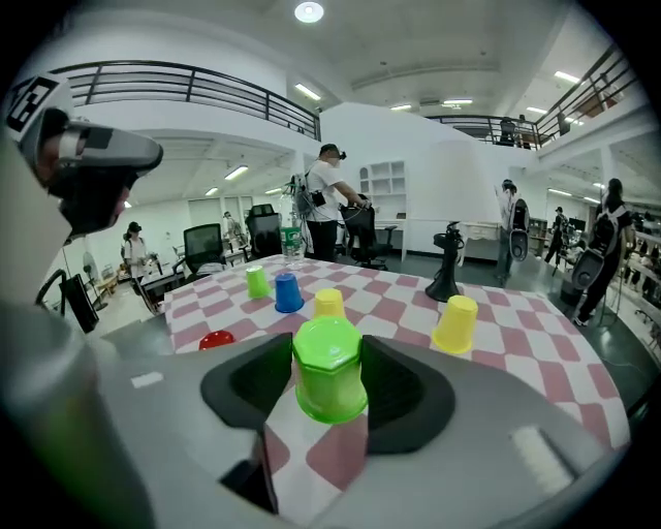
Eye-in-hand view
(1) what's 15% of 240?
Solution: 36
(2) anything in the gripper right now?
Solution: Yes, an upside-down green cup is between the jaws.
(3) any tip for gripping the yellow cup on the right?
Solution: Squeeze lightly so it doesn't deform or tip.
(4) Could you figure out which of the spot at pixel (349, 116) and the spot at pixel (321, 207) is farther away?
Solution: the spot at pixel (349, 116)
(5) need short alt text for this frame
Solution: Wrist view of colorful cups on a checkered tablecloth
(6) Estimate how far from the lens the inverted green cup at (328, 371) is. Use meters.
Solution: around 0.07 meters
